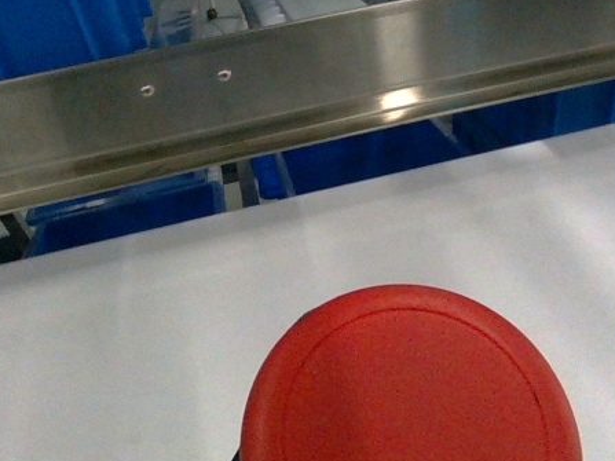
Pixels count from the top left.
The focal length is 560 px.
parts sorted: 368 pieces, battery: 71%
Query: Pixel column 201, row 127 farther than the spot located at column 414, row 449 by?
Result: 37.3 cm
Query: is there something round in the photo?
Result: yes, there's a round red object at the bottom.
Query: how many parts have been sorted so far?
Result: 368 pieces have been sorted so far.
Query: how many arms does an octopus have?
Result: an octopus has eight arms.
Query: How much distance separates the camera from pixel column 160, row 439?
Result: 37.1 cm
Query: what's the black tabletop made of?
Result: the tabletop is actually white, not black, and i can't tell for sure what it's made of.
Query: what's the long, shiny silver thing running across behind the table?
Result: a metal rail or beam
Query: From the camera's point of view, is pixel column 46, row 458 more than 86 cm away?
Result: no
